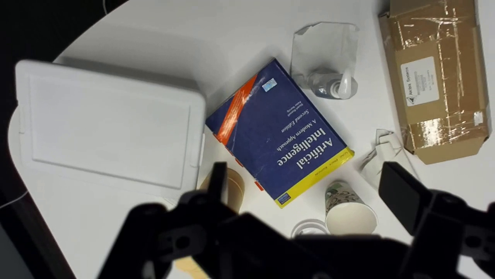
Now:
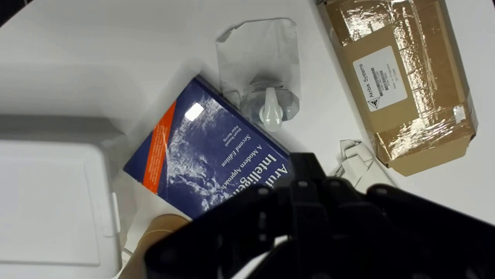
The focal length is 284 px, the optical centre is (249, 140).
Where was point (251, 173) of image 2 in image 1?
[303, 141]
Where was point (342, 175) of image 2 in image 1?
[373, 157]
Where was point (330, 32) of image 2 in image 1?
[386, 39]
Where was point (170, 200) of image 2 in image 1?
[234, 152]
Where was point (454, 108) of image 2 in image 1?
[475, 113]
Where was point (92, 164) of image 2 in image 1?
[195, 108]
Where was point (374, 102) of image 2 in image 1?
[412, 99]
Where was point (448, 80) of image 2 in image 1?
[473, 90]
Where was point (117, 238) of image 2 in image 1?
[198, 170]
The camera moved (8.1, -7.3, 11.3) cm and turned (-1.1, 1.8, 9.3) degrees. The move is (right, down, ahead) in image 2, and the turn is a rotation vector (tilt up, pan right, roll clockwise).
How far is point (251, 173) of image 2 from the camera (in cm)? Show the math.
Same point in image 1: (303, 141)
Lens distortion: small
With the camera's turn undone = (303, 141) rotated by (1.1, -1.8, -9.3) degrees = (293, 128)
Shift in y = 128 - 173 = -45 px
Pixels from centre = 128 - 140 = -12 px
Depth = (focal length * move down - pixels from centre * move ahead) / shift = (284 * (-7.3) - (-12) * 11.3) / (-45) = (-2073.2 - (-135.6)) / (-45) = -1937.6 / (-45) = 43.1 cm
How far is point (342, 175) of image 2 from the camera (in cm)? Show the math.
Same point in image 1: (373, 157)
Lens distortion: small
With the camera's turn undone = (373, 157) rotated by (1.1, -1.8, -9.3) degrees = (363, 132)
Shift in y = 132 - 175 = -43 px
Pixels from centre = 132 - 140 = -8 px
Depth = (focal length * move down - pixels from centre * move ahead) / shift = (284 * (-7.3) - (-8) * 11.3) / (-43) = (-2073.2 - (-90.4)) / (-43) = -1982.8 / (-43) = 46.1 cm
